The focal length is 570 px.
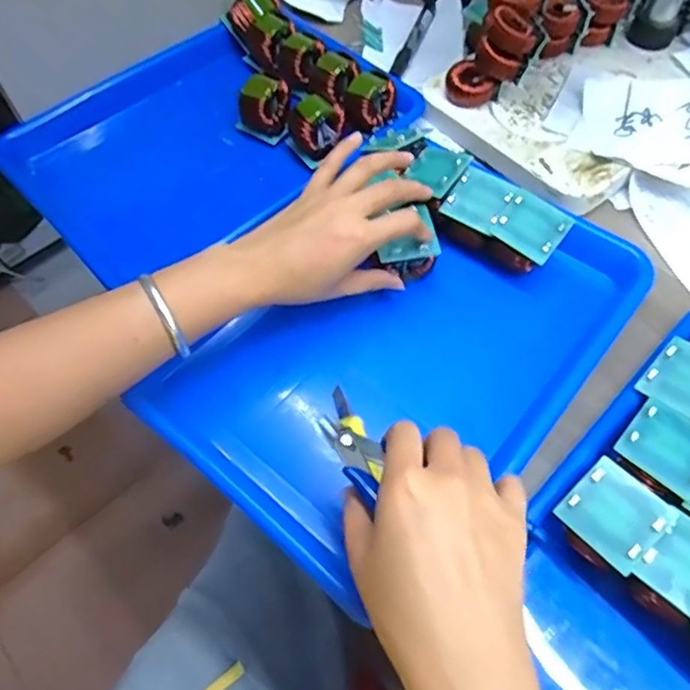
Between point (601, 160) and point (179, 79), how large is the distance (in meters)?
0.419

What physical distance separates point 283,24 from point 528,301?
373mm

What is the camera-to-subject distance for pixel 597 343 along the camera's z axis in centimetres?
39.1

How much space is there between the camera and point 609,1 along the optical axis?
53.8 centimetres

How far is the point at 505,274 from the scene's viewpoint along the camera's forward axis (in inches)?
17.42

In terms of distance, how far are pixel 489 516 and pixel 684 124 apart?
0.425 m

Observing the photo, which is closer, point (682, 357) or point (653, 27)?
point (682, 357)

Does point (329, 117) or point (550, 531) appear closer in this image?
point (550, 531)

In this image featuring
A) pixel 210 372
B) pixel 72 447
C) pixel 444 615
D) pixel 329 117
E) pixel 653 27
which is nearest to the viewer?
pixel 444 615

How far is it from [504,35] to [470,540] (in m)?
0.430

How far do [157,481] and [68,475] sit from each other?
0.197 metres

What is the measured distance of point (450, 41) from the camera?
2.102 ft

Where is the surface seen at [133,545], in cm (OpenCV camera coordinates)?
(-40.3, 38.1, 110.0)

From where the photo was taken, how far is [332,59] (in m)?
0.536

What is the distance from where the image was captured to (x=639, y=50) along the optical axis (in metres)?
0.567

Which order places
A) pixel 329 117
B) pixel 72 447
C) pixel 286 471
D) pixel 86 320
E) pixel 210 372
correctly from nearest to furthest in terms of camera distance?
1. pixel 86 320
2. pixel 286 471
3. pixel 210 372
4. pixel 329 117
5. pixel 72 447

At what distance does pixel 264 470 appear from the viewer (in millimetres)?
370

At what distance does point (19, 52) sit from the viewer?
0.537 meters

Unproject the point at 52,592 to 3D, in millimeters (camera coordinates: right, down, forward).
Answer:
(-542, 458, 1076)

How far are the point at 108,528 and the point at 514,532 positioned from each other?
1.044m

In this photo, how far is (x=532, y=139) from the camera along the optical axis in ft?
1.637

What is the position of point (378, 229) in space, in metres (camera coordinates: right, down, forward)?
(0.023, -0.077, 0.378)
